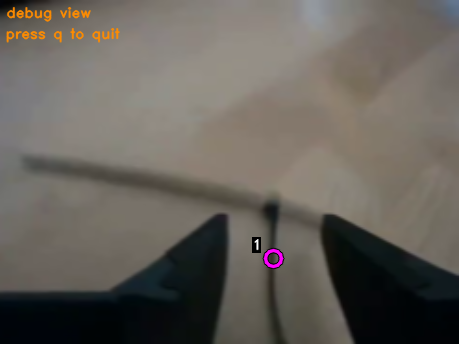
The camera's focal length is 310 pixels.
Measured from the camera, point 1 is 116 millimetres away.
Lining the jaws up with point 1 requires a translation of 1 millimetre left and 14 millimetres down.
